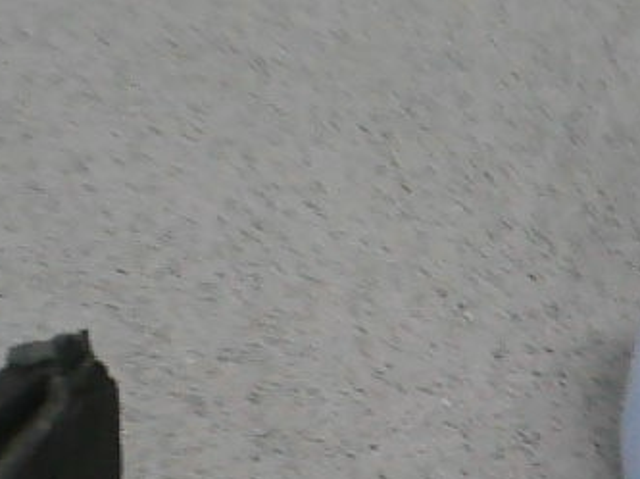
Comparing the spot at (514,306) with the spot at (158,83), the nearer to the camera is the spot at (514,306).
The picture puts the spot at (291,6) at a depth of 49 cm.
Of the spot at (508,464) and the spot at (108,306), the camera is farther from the spot at (108,306).
The distance from the spot at (158,83) to the spot at (291,6) is 8 cm.
Measured from the camera, the spot at (473,56) is 45 cm away.
The spot at (260,85) is at a depth of 45 cm.
In the real scene, the spot at (260,85) and the spot at (108,306) are separated by 13 cm, point to point.
